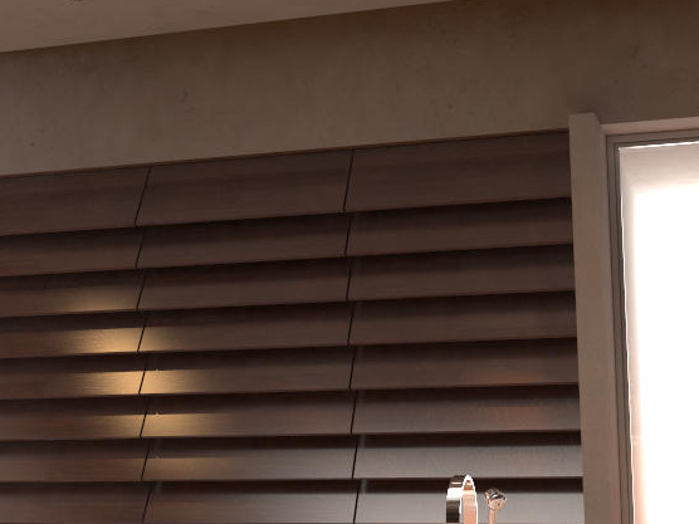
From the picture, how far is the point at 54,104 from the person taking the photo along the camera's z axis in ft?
17.5

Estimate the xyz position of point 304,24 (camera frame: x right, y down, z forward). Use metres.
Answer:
(-0.19, -1.04, 4.97)

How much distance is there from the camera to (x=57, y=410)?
17.1ft

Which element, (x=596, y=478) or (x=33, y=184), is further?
(x=33, y=184)

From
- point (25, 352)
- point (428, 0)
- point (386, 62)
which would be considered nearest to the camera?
point (428, 0)

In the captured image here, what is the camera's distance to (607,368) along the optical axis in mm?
4335

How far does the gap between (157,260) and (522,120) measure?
172cm

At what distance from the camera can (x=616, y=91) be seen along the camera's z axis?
451 cm

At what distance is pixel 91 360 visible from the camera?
5192 mm

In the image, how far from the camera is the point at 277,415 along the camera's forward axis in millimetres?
4839

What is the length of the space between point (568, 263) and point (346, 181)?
1030 mm

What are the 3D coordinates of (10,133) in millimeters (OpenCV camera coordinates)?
(-1584, -597, 5393)

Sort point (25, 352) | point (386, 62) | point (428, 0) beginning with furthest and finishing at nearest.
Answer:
1. point (25, 352)
2. point (386, 62)
3. point (428, 0)

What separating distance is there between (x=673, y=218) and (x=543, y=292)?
66 centimetres

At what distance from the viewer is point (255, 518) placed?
15.7ft

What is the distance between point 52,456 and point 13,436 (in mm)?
200

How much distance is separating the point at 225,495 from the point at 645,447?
184 cm

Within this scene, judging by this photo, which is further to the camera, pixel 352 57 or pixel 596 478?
pixel 352 57

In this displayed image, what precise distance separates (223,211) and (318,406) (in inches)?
37.5

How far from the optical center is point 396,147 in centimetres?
488

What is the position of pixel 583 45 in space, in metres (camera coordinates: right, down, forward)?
(0.96, -0.89, 4.57)

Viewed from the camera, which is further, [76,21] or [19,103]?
[19,103]

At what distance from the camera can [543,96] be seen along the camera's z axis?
461 cm
